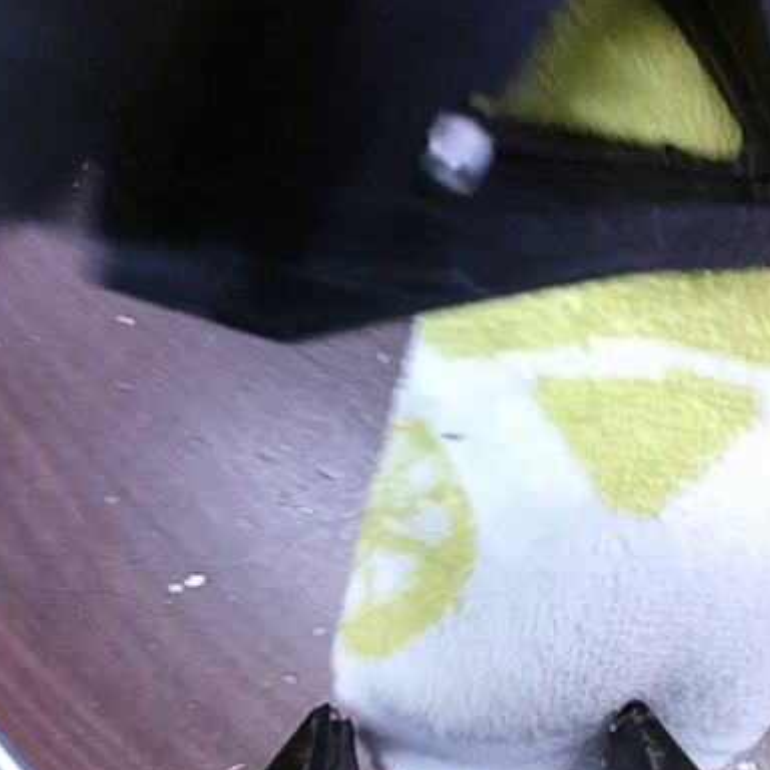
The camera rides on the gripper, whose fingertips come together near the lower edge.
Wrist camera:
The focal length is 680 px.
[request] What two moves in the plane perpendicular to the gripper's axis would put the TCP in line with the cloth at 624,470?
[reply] right 0.018 metres / up 0.042 metres
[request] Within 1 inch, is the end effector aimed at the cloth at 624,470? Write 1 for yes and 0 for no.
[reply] 0
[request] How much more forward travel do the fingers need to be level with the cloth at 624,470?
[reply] about 0.010 metres
